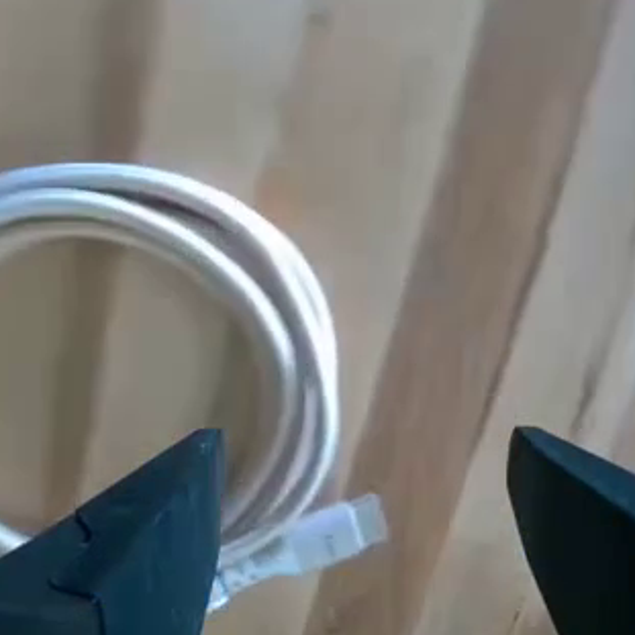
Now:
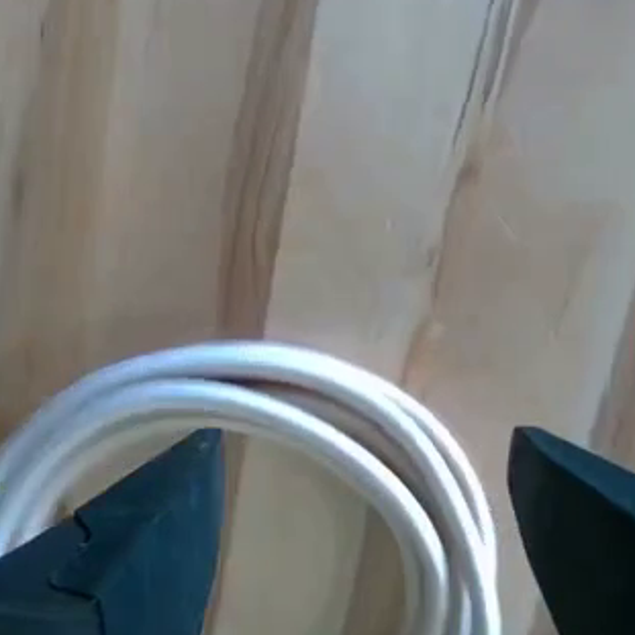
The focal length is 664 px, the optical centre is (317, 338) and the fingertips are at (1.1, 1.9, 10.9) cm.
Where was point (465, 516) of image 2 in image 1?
[313, 326]
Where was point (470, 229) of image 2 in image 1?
[318, 67]
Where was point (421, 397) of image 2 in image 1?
[277, 222]
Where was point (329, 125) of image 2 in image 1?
out of view
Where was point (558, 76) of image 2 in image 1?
out of view
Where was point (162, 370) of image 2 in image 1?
[44, 181]
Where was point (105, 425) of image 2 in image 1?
out of view
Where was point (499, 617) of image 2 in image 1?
[338, 416]
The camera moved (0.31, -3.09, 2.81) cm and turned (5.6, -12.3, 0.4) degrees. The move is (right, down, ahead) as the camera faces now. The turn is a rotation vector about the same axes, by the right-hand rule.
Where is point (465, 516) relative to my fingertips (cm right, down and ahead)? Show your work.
Same point in image 1: (313, 326)
Lens distortion: small
Corrected for the turn = (313, 326) rotated by (-5.6, 12.3, -0.4) degrees = (458, 391)
Disparity in y = 391 − 516 = -125 px
Pixels from centre = 391 − 338 = 53 px
Depth = (focal length × move down − pixels from centre × move ahead) / disparity = (664 × (-3.09) − 53 × 2.81) / (-125) = (-2051.76 − 148.93) / (-125) = -2200.69 / (-125) = 17.6 cm
Right of the camera = (x − centre x) × depth / focal length = (465 − 317) × 17.6 / 664 = 3.9 cm
Down from the camera = (y − centre y) × depth / focal length = (516 − 338) × 17.6 / 664 = 4.7 cm
Offset = (right, down, depth) − fingertips = (3.9, 4.7, 17.6) − (1.1, 1.9, 10.9) = (2.8, 2.8, 6.7) cm
Between the fingers? no
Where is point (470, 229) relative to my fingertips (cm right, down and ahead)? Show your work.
Same point in image 1: (318, 67)
Lens distortion: small
Corrected for the turn = (318, 67) rotated by (-5.6, 12.3, -0.4) degrees = (459, 134)
Disparity in y = 134 − 229 = -95 px
Pixels from centre = 134 − 338 = -204 px
Depth = (focal length × move down − pixels from centre × move ahead) / disparity = (664 × (-3.09) − (-204) × 2.81) / (-95) = (-2051.76 − (-573.24)) / (-95) = -1478.52 / (-95) = 15.6 cm
Right of the camera = (x − centre x) × depth / focal length = (470 − 317) × 15.6 / 664 = 3.6 cm
Down from the camera = (y − centre y) × depth / focal length = (229 − 338) × 15.6 / 664 = -2.6 cm
Offset = (right, down, depth) − fingertips = (3.6, -2.6, 15.6) − (1.1, 1.9, 10.9) = (2.5, -4.5, 4.7) cm
Between the fingers? no
